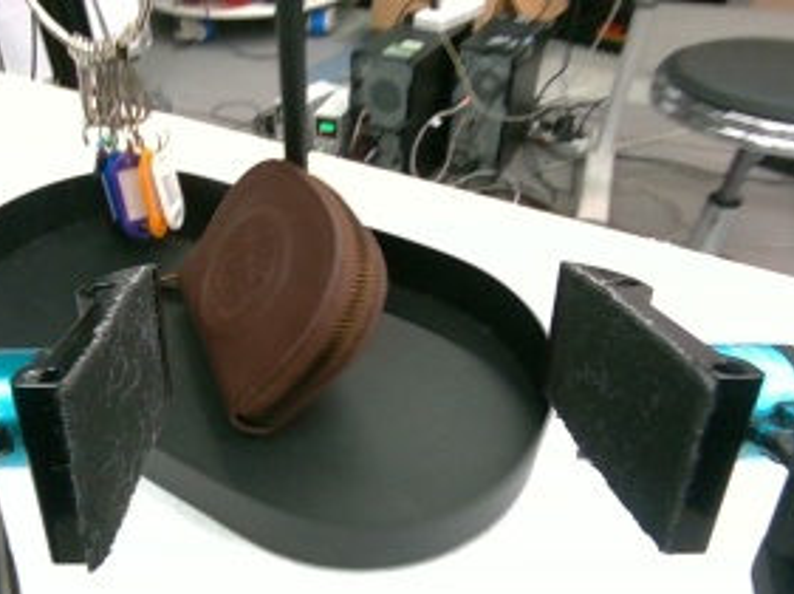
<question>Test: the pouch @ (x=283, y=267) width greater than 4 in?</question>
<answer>no</answer>
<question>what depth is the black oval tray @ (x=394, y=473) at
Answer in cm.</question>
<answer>Close to 23.0 cm.</answer>
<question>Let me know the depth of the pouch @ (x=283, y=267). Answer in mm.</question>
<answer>I'd say 230 mm.</answer>
